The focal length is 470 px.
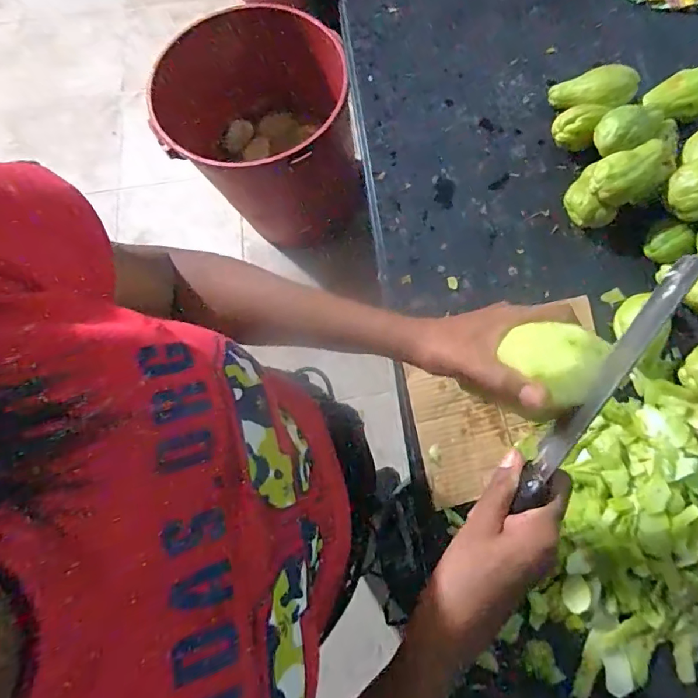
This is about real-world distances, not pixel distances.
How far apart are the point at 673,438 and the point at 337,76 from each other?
1.176 metres

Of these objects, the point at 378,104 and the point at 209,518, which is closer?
the point at 209,518

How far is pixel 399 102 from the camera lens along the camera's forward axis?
73.5 centimetres

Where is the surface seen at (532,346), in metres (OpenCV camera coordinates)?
(0.134, -0.003, 0.327)

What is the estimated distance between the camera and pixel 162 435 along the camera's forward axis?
0.797ft

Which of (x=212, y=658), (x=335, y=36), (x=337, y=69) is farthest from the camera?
(x=337, y=69)

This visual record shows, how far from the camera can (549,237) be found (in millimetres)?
654

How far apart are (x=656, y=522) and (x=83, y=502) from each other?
58.9cm

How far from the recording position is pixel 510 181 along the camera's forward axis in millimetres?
686

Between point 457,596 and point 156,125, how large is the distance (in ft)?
3.572

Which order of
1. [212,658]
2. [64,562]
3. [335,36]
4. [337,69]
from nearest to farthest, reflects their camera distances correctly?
[64,562], [212,658], [335,36], [337,69]

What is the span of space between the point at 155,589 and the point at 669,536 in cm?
56.2

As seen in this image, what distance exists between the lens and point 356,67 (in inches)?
29.64

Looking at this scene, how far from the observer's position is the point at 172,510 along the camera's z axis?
242 millimetres

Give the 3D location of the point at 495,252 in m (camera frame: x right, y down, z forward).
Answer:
(0.221, -0.146, 0.664)

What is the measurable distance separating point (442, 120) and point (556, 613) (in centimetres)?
71.2

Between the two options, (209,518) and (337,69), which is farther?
(337,69)

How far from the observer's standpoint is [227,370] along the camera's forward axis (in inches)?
10.77

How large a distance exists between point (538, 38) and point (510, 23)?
0.060m

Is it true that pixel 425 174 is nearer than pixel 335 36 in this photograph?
Yes

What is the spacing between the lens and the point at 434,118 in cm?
72.4

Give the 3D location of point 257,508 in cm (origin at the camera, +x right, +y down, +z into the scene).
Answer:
(-4.4, 8.0, 26.8)

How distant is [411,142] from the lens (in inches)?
28.50
